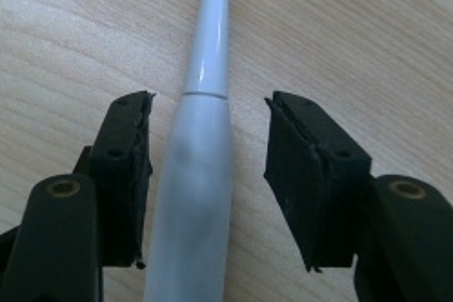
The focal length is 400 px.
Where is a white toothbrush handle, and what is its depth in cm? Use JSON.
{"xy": [188, 248], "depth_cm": 9.7}
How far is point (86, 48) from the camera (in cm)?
14.9
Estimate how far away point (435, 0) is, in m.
0.15
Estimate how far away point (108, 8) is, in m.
0.15
